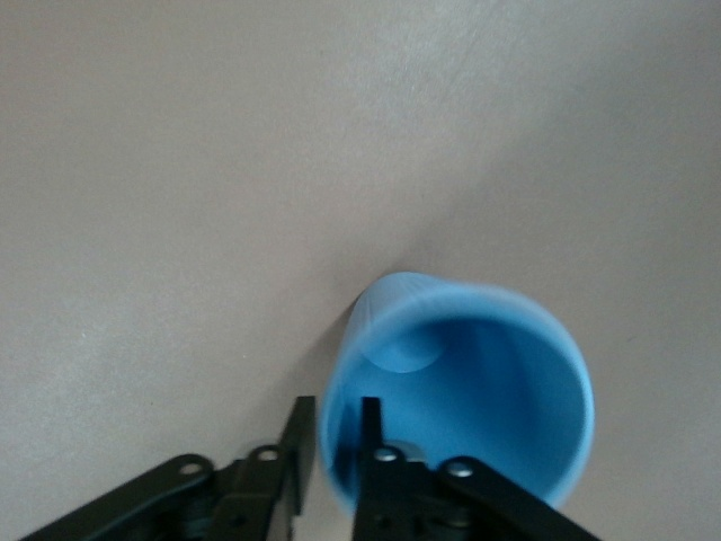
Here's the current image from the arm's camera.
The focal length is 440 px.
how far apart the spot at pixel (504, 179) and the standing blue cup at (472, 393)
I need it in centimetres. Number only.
11
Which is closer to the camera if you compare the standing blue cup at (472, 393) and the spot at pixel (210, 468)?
spot at pixel (210, 468)
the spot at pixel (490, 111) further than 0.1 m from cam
yes
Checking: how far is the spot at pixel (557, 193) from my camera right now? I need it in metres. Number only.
0.23
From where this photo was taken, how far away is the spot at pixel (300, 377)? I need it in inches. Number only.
9
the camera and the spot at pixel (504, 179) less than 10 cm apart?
no
